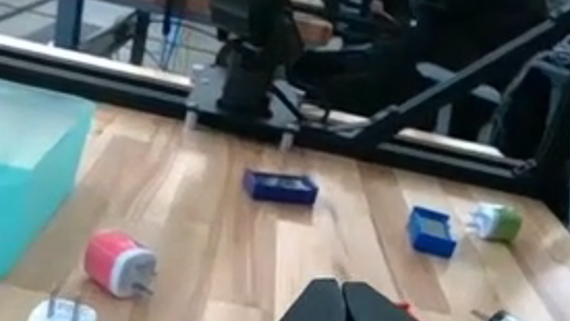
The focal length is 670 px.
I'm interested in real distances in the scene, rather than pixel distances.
[INFO] range the spot at (156, 123) to the spot at (258, 249): 26 cm
[INFO] depth at the spot at (11, 88): 55 cm
[INFO] the spot at (258, 249) camera depth: 51 cm
[INFO] sensor-to-spot at (156, 123) distance: 72 cm
[INFO] which farther the spot at (42, 245) or the spot at (326, 251): the spot at (326, 251)
[INFO] lens-to-spot at (150, 187) distance: 58 cm
